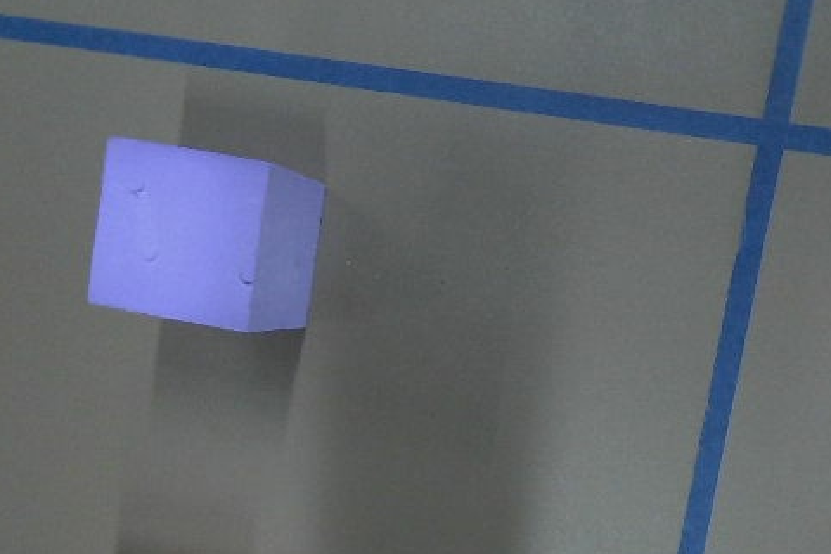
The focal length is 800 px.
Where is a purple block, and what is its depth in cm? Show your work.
Location: (203, 236)
Endpoints: (98, 220), (313, 256)
Size in pixels = sqrt((313 - 98)**2 + (256 - 220)**2) = 218 px
Physical size ~ 8.0 cm
Depth = focal length * physical size / size in pixels = 800 * 8.0 / 218 = 29.4 cm
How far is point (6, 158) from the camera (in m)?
0.35
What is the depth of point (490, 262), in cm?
32.7
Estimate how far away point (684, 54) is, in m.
0.31
